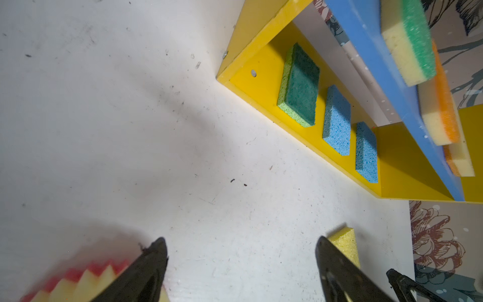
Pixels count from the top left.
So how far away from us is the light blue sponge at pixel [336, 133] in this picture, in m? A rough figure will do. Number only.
0.32
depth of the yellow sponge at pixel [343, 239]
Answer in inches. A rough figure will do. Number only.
12
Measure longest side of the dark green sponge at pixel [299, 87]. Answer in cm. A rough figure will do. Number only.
12
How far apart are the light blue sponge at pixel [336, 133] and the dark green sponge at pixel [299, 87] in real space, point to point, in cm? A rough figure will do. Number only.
12
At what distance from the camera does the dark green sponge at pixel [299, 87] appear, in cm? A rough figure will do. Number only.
26
